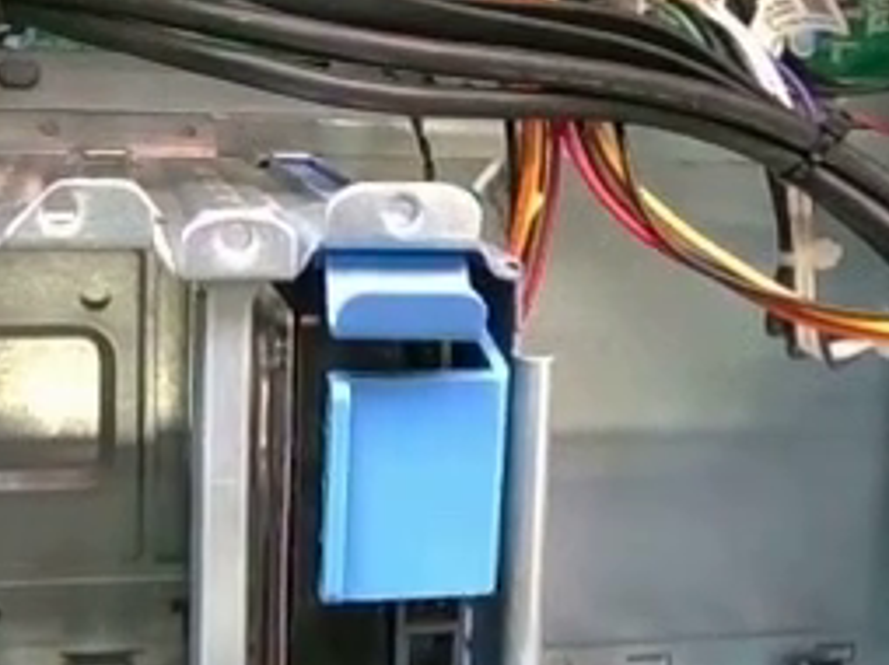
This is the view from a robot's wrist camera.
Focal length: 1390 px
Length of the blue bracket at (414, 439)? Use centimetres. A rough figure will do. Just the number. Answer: 4
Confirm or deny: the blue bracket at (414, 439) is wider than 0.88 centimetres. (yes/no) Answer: Yes
